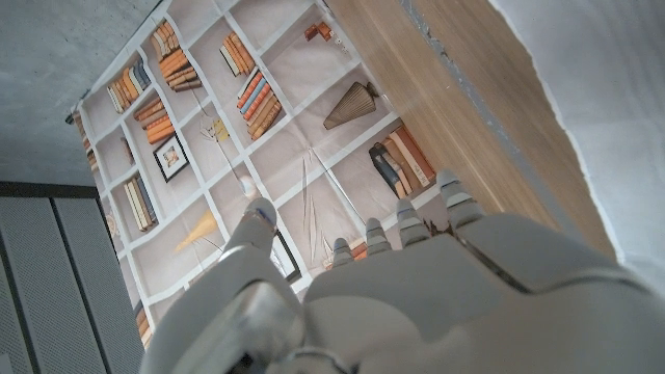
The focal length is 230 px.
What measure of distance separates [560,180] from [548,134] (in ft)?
0.132

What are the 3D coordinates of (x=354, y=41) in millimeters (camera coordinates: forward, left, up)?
(509, -61, 307)

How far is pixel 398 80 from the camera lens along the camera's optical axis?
395 millimetres

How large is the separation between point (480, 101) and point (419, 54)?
3.98 inches

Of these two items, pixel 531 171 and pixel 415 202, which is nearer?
pixel 531 171

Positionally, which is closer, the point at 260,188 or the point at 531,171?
the point at 531,171

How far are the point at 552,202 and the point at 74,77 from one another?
130.3 cm

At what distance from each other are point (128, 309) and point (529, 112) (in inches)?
69.57

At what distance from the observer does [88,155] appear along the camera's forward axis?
77.3cm

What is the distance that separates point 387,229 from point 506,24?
37.2 cm

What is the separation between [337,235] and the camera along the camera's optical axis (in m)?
0.504

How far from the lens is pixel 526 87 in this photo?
0.167m

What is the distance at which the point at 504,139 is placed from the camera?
0.729 feet

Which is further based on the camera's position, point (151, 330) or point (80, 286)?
point (80, 286)

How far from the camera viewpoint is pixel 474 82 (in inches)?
8.54

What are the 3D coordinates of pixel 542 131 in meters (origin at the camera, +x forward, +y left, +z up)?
(0.174, -0.162, 0.042)

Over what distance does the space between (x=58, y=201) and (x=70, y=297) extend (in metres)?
0.484

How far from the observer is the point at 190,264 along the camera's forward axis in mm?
603

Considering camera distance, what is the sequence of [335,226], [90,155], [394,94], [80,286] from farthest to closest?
[80,286] → [90,155] → [335,226] → [394,94]

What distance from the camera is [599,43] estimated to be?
112 mm

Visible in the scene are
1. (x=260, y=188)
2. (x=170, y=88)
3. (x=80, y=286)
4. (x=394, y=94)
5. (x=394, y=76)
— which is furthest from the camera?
(x=80, y=286)

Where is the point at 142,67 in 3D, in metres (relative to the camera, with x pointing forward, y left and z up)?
(0.740, 0.591, 0.370)

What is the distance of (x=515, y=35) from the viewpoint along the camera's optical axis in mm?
151
